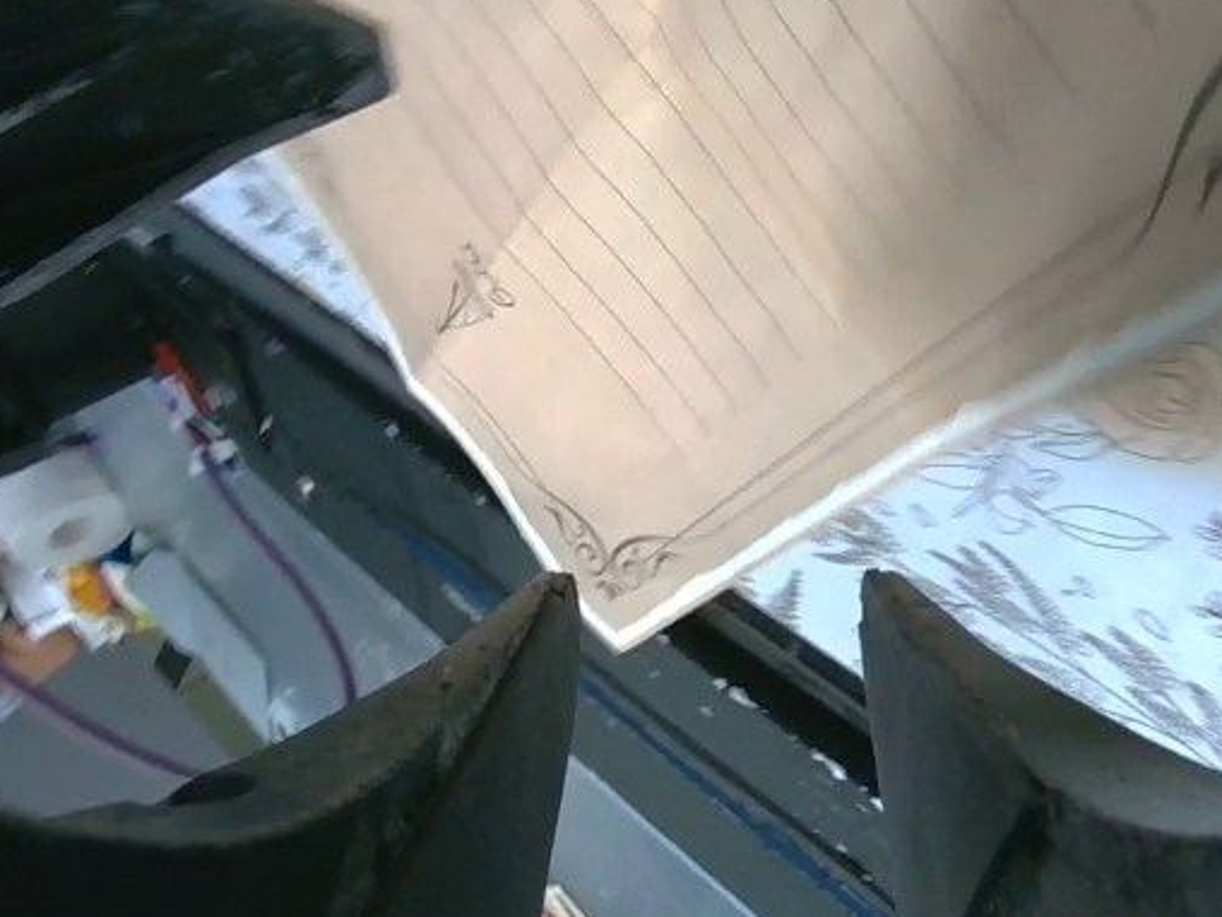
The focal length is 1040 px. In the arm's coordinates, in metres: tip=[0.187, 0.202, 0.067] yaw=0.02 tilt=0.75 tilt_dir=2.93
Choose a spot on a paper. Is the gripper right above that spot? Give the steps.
Paper: pixel (838, 145)
Where the gripper would land: (960, 385)
Error right in the image: about -0.029 m
Error up in the image: about 0.037 m
Image right, in the arm's axes = (cos(yaw), sin(yaw)) = (cos(0.02), sin(0.02)) = (1.000, 0.020)
Image up, in the arm's axes = (-sin(yaw), cos(yaw)) = (-0.020, 1.000)
Move = error right * image right + error up * image up = -0.029 * (1.000, 0.020) + 0.037 * (-0.020, 1.000) = (-0.030, 0.036) m
Goal = tip + move = (0.187, 0.202) + (-0.030, 0.036) = (0.157, 0.238) m
Length of the move = sqrt((-0.030)^2 + 0.036^2) = 0.047 m
Lined up (within 0.02 m)? 0.047 >= 0.02, so no
